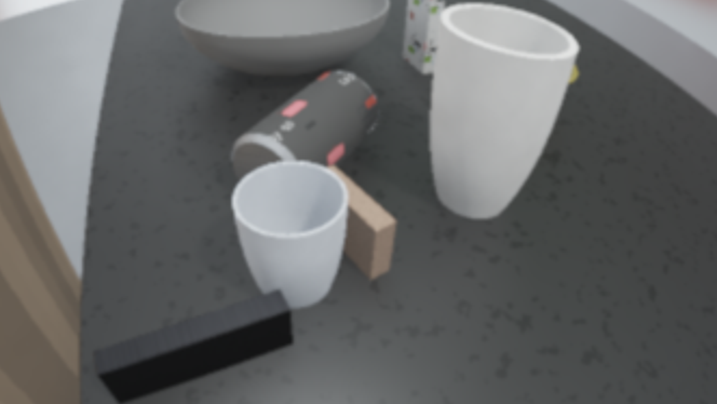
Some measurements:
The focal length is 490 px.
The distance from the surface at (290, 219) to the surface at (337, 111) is 0.10 m.
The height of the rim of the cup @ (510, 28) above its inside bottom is 0.14 m.
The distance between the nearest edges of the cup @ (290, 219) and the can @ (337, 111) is 0.02 m.
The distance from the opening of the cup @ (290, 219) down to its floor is 0.07 m.
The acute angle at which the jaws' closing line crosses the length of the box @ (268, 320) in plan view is 25°.
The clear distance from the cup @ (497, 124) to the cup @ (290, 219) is 0.09 m.
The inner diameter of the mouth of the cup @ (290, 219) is 0.06 m.
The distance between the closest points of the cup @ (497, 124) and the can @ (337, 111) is 0.06 m.
